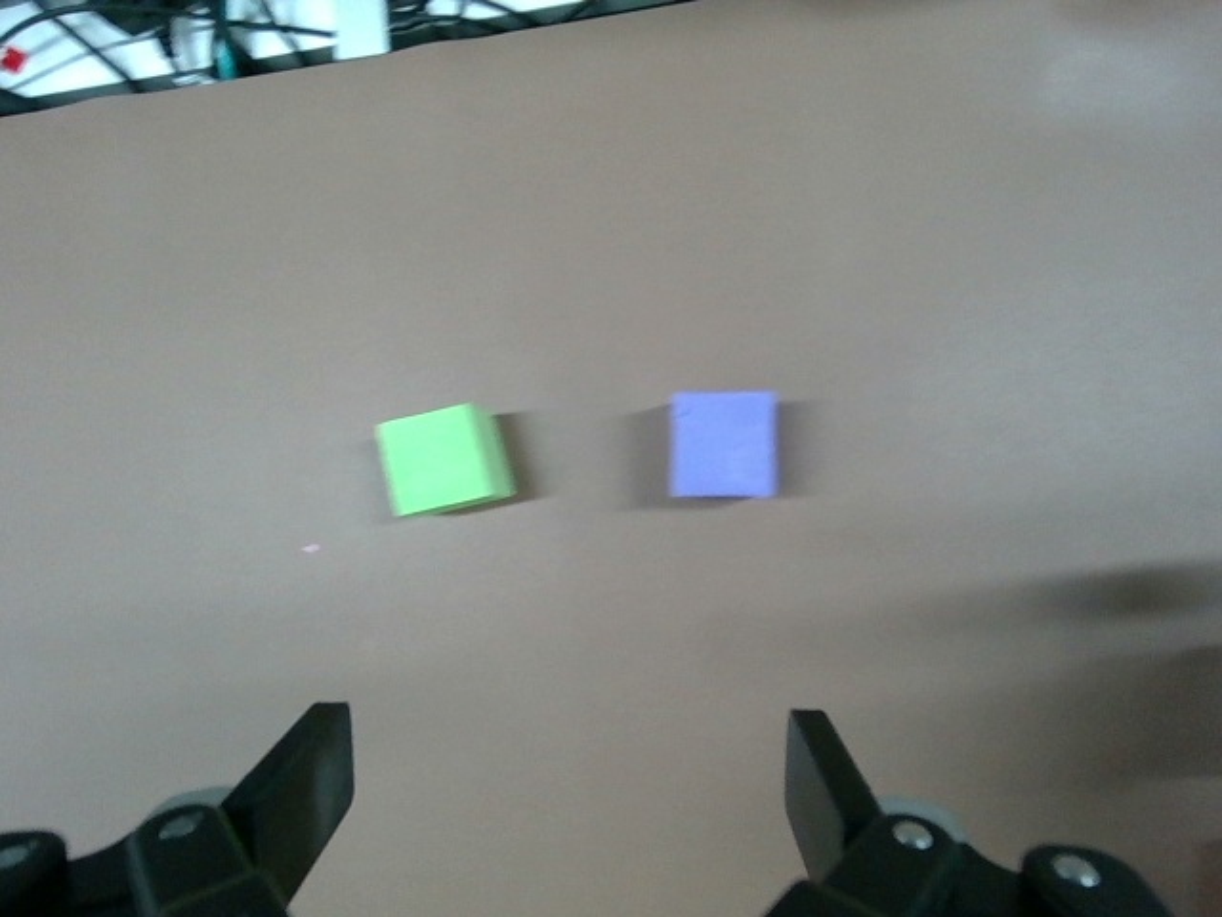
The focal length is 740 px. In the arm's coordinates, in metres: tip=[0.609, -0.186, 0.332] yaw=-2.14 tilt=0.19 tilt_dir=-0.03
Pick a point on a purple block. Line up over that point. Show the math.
Purple block: at (722, 430)
Going straight down, the gripper lands at: (652, 592)
Gap right in the picture ≈ 0.047 m
Gap up in the picture ≈ 0.103 m
Picture right, in the arm's axes = (cos(yaw), sin(yaw)) = (cos(-2.14), sin(-2.14)) = (-0.539, -0.842)
Picture up, in the arm's axes = (-sin(yaw), cos(yaw)) = (0.842, -0.539)
Move = gap right * picture right + gap up * picture up = 0.047 * (-0.539, -0.842) + 0.103 * (0.842, -0.539) = (0.061, -0.095) m
New position = tip + move = (0.609, -0.186) + (0.061, -0.095) = (0.670, -0.281) m
Distance to move = sqrt(0.061^2 + (-0.095)^2) = 0.113 m
Lined up to begin with (within 0.02 m)? 0.113 >= 0.02, so no
